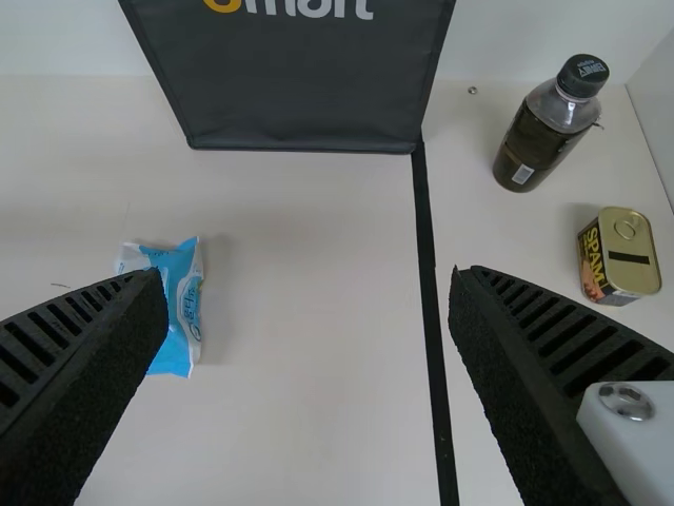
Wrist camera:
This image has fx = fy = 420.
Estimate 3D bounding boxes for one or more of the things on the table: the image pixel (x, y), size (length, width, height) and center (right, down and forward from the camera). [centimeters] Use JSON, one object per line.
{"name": "dark plastic bottle", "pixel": [551, 120], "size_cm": [6.2, 5.9, 16.2], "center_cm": [22.6, -12.7, 45.3]}
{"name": "spam can", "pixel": [618, 260], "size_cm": [10.4, 6.3, 4.7], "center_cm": [30.5, 0.8, 45.4]}

